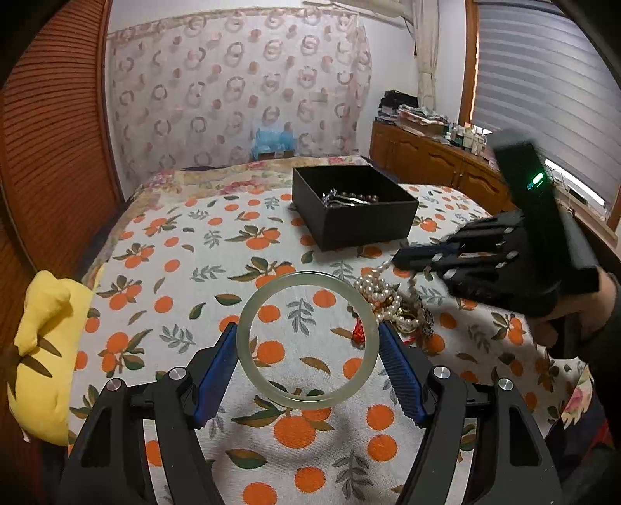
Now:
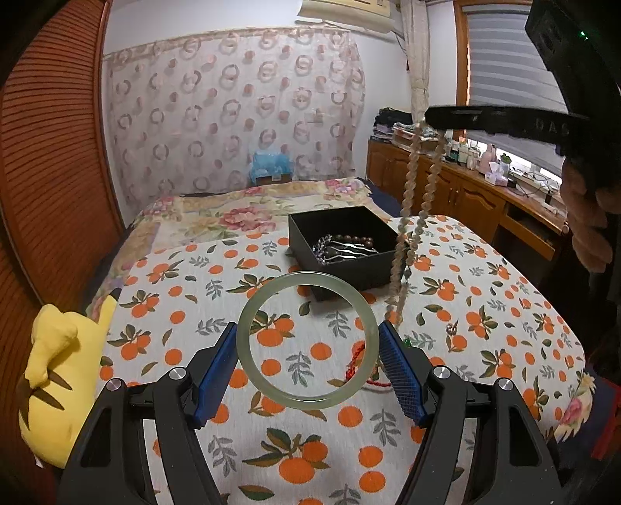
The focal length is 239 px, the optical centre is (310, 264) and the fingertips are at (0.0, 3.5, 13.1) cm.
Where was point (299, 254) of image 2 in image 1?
[302, 208]
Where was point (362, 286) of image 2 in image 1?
[367, 239]
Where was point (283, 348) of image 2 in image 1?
[283, 294]
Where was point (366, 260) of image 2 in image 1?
[373, 208]
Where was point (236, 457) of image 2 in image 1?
[225, 415]
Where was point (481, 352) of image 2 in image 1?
[491, 314]
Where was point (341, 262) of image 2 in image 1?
[347, 208]
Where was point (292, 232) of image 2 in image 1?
[295, 187]
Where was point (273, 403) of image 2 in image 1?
[270, 352]
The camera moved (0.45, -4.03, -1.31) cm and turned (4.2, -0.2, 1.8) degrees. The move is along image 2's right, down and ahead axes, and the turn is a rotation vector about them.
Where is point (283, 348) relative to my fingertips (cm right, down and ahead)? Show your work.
In image 1: (283, 294)
Lens distortion: too large to triangulate
Depth by eye ~ 23.3 cm
Right of the camera ~ -2.8 cm
Down from the camera ~ 8.6 cm
Offset = (right, down, depth) - fingertips = (-2.8, 8.6, 23.3) - (0.0, 3.5, 13.1) = (-2.8, 5.1, 10.2) cm
Would closing now pinch that exact spot? no
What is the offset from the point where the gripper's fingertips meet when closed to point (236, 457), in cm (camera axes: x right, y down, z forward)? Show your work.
In image 1: (225, 415)
Lens distortion: too large to triangulate
Depth by eye ~ 14.0 cm
Right of the camera ~ -6.0 cm
Down from the camera ~ 15.7 cm
Offset = (right, down, depth) - fingertips = (-6.0, 15.7, 14.0) - (0.0, 3.5, 13.1) = (-6.0, 12.2, 0.9) cm
Would closing now pinch that exact spot? no
